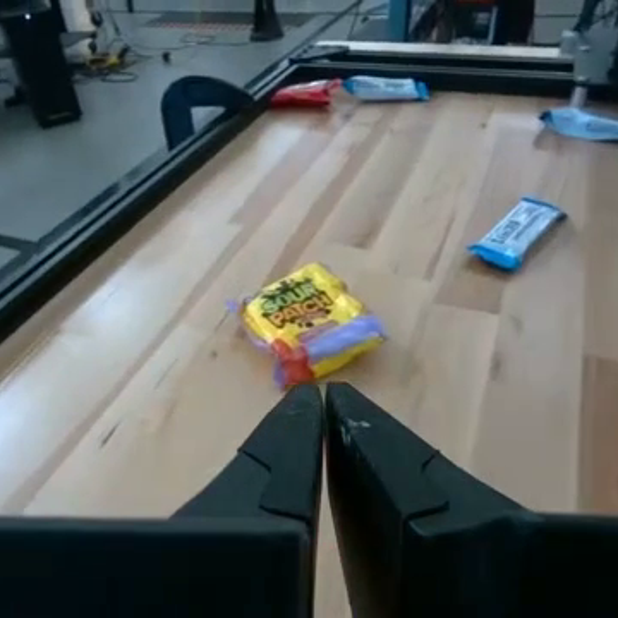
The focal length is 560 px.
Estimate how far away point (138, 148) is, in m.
2.803
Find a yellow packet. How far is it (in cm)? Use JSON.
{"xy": [311, 325], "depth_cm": 30.1}
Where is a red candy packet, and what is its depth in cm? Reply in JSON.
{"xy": [302, 95], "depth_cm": 60.2}
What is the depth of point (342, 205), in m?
0.438
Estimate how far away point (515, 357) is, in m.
0.296
